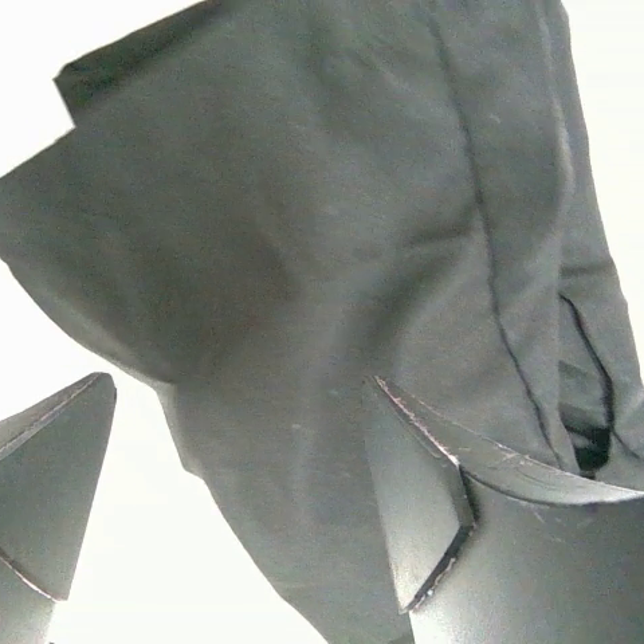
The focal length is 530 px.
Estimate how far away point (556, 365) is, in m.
0.242
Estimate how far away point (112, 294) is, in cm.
19.4
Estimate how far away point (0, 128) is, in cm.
18.4
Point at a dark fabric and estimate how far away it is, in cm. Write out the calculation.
Location: (301, 197)
Endpoints: (161, 397), (587, 150)
Size in pixels = √((587 - 161)² + (397 - 150)²) = 492 px
Real size ≈ 18.9 cm
Depth = focal length · real size / size in pixels = 530 · 18.9 / 492 = 20.4 cm
